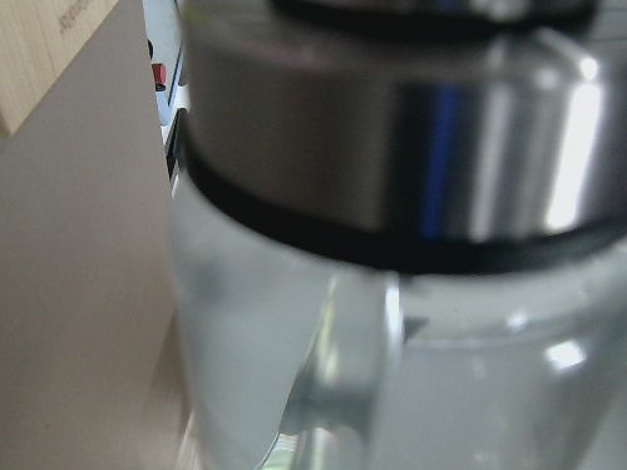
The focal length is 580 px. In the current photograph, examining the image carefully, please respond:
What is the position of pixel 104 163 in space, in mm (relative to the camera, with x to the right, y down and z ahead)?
(-169, -58, 466)

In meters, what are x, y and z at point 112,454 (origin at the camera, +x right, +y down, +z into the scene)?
(-0.179, 0.195, 0.511)

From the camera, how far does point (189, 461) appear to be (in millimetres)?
849

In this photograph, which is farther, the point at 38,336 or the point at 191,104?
the point at 191,104

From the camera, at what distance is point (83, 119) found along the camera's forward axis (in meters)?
0.42

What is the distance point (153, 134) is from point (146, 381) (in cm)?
25.9

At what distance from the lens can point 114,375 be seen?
511mm

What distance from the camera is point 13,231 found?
0.33 metres

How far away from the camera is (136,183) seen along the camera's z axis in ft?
1.80

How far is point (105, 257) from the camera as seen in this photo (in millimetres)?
478

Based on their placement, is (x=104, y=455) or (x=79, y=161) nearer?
(x=79, y=161)

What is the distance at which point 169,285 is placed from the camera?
0.69m

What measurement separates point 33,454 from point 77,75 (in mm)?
256

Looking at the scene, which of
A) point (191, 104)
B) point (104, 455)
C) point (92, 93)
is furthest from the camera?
point (104, 455)

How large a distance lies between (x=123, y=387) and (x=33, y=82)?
317 mm

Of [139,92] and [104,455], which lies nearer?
[104,455]

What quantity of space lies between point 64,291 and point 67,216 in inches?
2.07

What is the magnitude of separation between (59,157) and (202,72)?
0.366 feet

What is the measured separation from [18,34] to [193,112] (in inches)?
5.06

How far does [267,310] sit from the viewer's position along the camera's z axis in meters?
0.34

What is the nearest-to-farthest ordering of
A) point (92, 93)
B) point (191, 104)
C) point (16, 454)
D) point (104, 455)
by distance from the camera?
1. point (16, 454)
2. point (191, 104)
3. point (92, 93)
4. point (104, 455)

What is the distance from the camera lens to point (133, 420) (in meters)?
0.57

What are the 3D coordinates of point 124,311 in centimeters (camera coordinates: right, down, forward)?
(-17.4, 7.0, 53.0)
